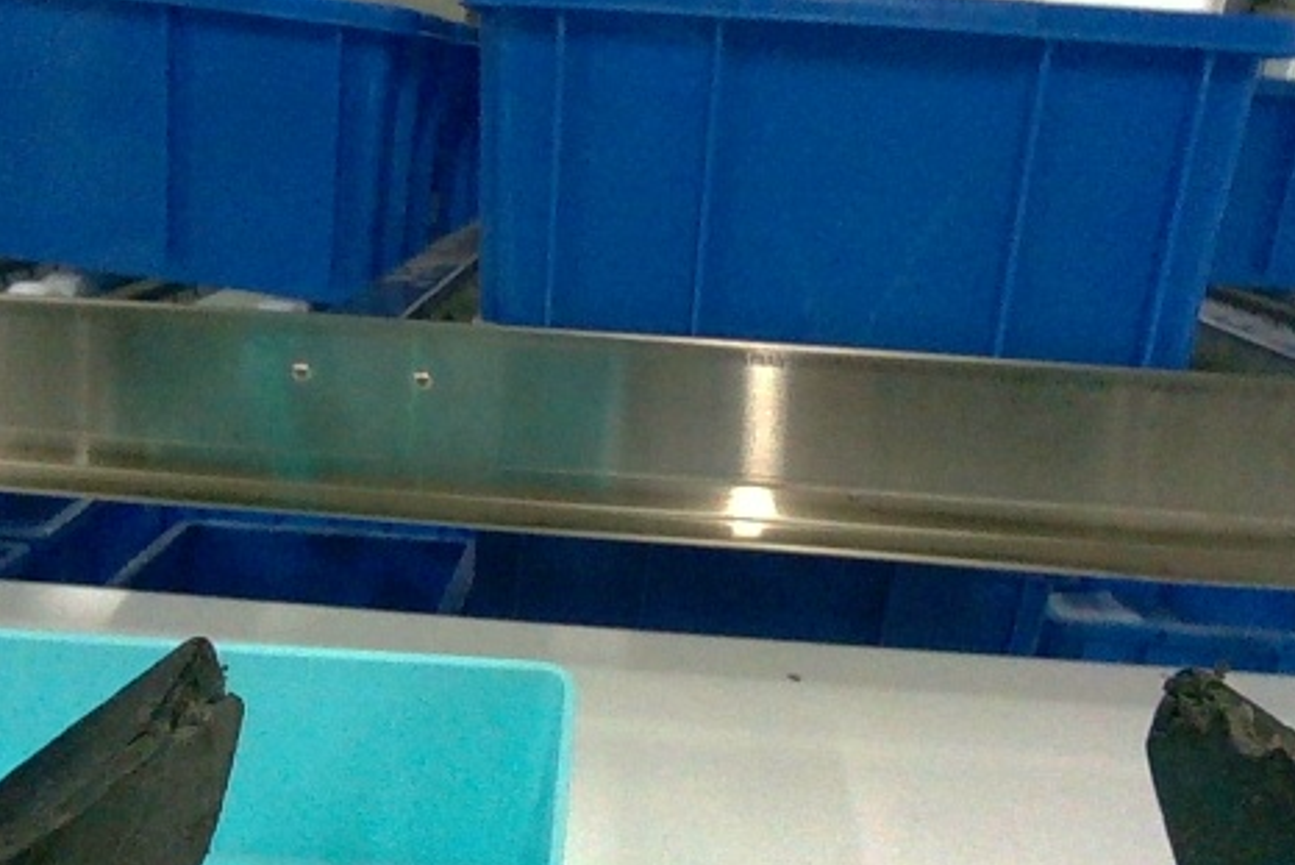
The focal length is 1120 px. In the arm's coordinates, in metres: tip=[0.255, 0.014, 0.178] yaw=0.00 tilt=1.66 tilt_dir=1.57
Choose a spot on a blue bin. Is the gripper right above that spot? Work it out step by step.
Blue bin: at (382, 852)
Spot straight below the gripper: below the picture
Error right in the picture: about -0.084 m
Error up in the picture: about 0.239 m
Picture right, in the arm's axes = (cos(yaw), sin(yaw)) = (cos(0.00), sin(0.00)) = (1.000, 0.000)
Picture up, in the arm's axes = (-sin(yaw), cos(yaw)) = (0.000, 1.000)
Move = error right * picture right + error up * picture up = -0.084 * (1.000, 0.000) + 0.239 * (0.000, 1.000) = (-0.084, 0.239) m
Goal = tip + move = (0.255, 0.014) + (-0.084, 0.239) = (0.171, 0.253) m
Distance to move = sqrt((-0.084)^2 + 0.239^2) = 0.253 m
Lined up (within 0.02 m)? 0.253 >= 0.02, so no
